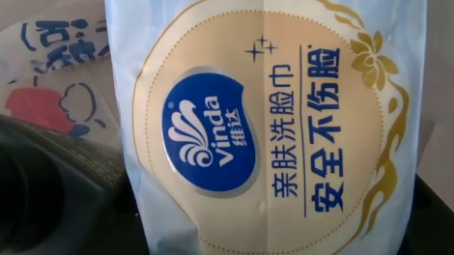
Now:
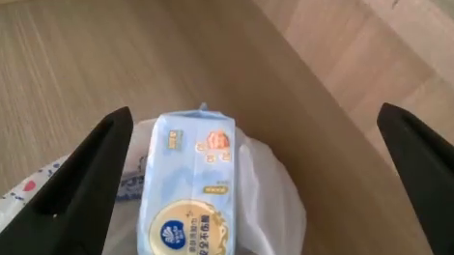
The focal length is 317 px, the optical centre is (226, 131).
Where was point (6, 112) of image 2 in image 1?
out of view
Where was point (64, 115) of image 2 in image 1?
out of view
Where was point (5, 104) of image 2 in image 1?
out of view
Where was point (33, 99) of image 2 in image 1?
out of view
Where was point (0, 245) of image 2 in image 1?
on the gripper
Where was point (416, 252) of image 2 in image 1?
out of view
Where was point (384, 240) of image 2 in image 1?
out of view
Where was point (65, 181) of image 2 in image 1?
on the gripper
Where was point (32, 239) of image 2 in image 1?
on the gripper
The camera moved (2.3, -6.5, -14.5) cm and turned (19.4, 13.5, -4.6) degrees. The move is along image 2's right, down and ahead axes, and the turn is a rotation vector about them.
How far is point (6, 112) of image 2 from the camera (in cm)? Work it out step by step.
Same point in image 1: out of view, so can't triangulate
Estimated depth ≈ 36.1 cm
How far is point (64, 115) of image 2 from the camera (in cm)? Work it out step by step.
Same point in image 1: out of view, so can't triangulate
Estimated depth ≈ 37.1 cm
